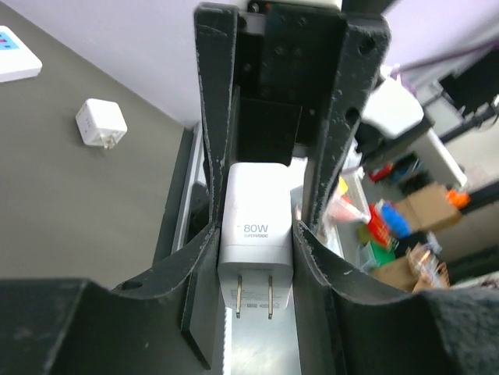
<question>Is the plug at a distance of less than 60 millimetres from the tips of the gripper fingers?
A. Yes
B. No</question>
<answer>A</answer>
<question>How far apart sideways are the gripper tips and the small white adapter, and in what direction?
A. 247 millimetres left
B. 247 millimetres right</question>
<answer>A</answer>
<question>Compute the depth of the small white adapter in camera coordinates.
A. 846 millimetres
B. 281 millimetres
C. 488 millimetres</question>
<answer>C</answer>
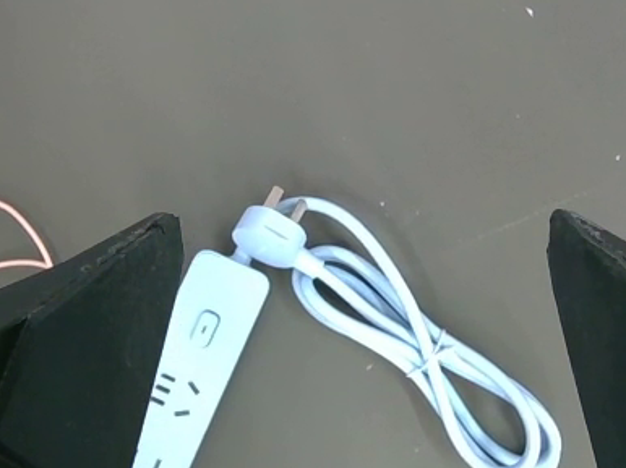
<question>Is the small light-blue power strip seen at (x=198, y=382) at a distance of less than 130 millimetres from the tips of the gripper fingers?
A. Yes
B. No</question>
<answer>B</answer>
